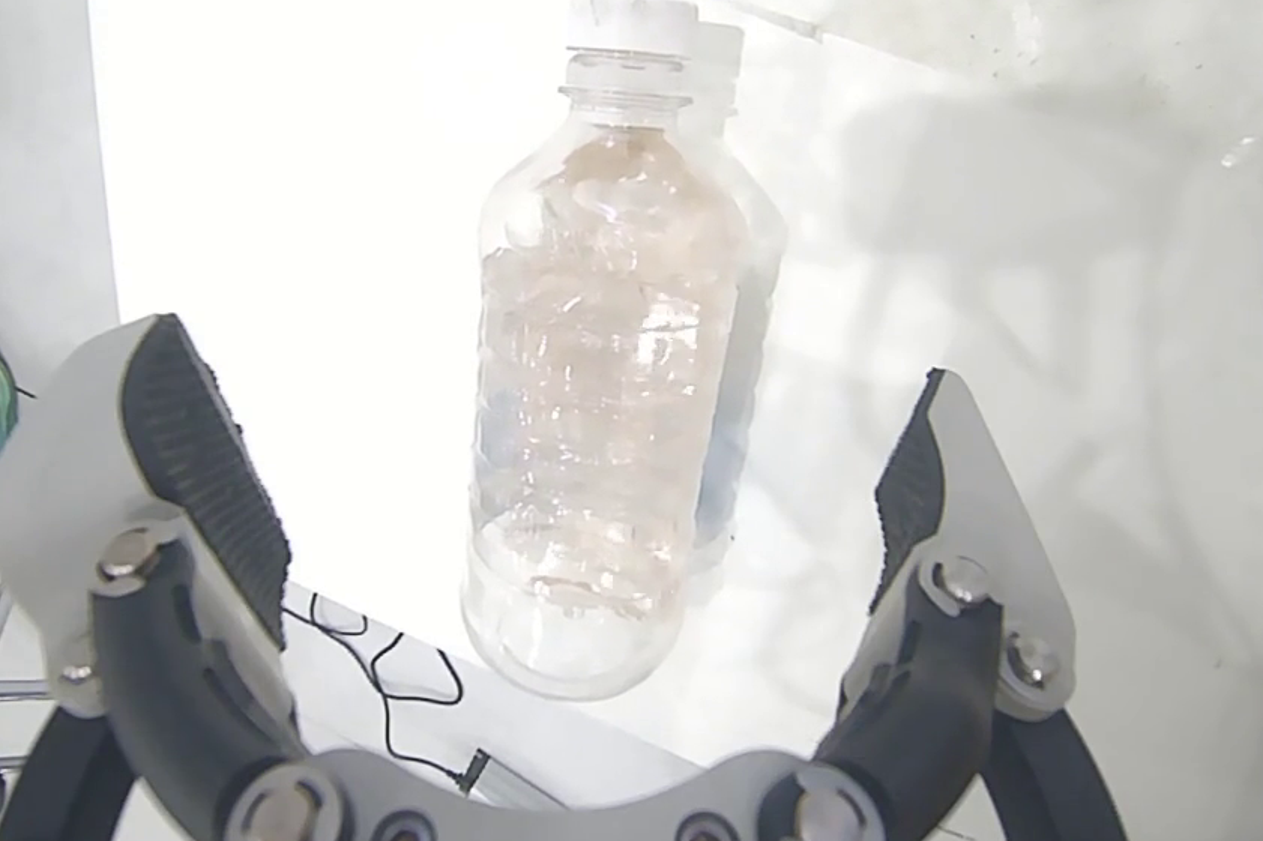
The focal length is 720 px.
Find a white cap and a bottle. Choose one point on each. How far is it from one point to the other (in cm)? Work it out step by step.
White cap: pixel (605, 23), depth ≈ 15.2 cm
Bottle: pixel (611, 238), depth ≈ 16.7 cm
Difference in the image plane ≈ 4.4 cm
Depth difference = 16.7 − 15.2 = 1.5 cm
Straight-line distance = √(difference in the image plane² + depth difference²) = √(4.4² + 1.5²) = 4.6 cm
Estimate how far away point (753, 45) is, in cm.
18.2
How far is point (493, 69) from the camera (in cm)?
21.1
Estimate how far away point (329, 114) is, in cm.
23.8
